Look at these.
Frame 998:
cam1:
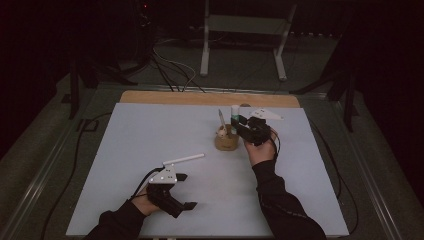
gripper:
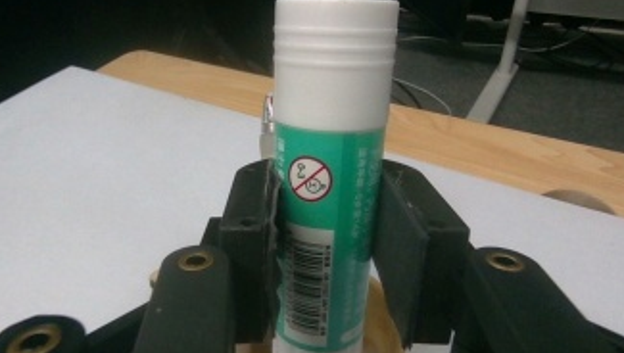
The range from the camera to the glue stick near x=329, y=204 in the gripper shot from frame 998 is 90 millimetres.
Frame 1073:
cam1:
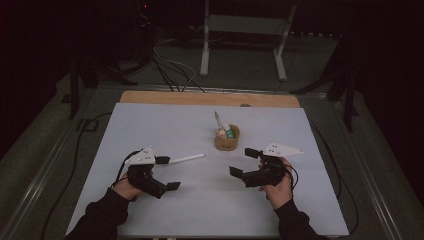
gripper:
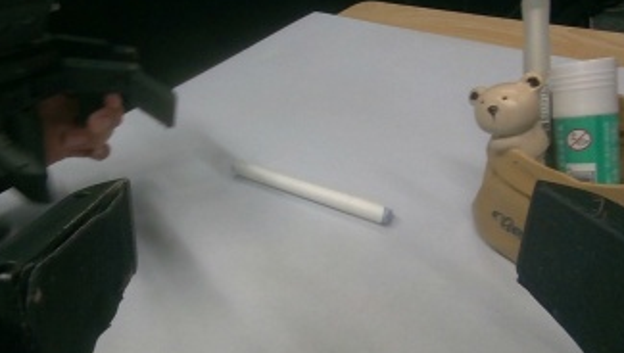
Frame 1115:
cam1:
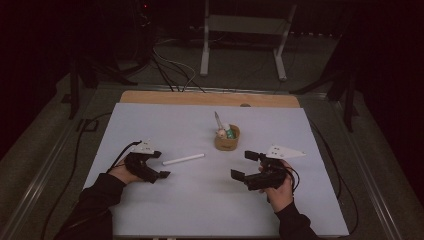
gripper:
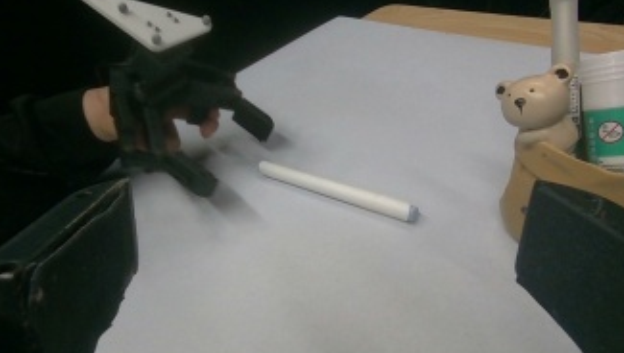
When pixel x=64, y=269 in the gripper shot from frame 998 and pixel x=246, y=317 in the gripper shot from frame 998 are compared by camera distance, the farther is pixel x=64, y=269 in the gripper shot from frame 998.
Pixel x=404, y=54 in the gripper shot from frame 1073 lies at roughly 457 millimetres from the camera.
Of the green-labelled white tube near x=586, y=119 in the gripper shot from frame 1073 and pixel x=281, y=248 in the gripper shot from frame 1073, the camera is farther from pixel x=281, y=248 in the gripper shot from frame 1073.
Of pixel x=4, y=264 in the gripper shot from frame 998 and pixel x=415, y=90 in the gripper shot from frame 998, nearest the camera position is pixel x=4, y=264 in the gripper shot from frame 998.
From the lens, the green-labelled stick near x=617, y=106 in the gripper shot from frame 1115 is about 196 millimetres away.
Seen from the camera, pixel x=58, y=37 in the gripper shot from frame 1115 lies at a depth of 770 millimetres.
